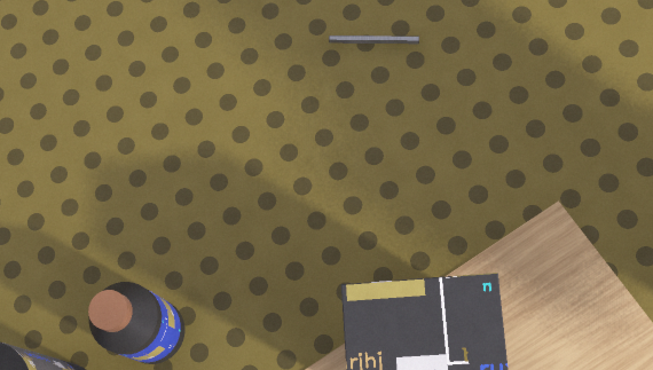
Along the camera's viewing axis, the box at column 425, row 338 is 66 centimeters out.
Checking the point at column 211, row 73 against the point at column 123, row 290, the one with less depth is the point at column 123, row 290.
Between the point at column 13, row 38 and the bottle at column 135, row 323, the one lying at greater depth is the point at column 13, row 38.
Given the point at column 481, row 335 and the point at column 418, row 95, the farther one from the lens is the point at column 418, row 95.
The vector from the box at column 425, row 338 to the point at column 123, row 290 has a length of 25 centimeters.
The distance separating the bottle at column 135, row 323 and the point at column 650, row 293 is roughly 41 centimeters.
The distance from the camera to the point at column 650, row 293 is 82 centimeters.
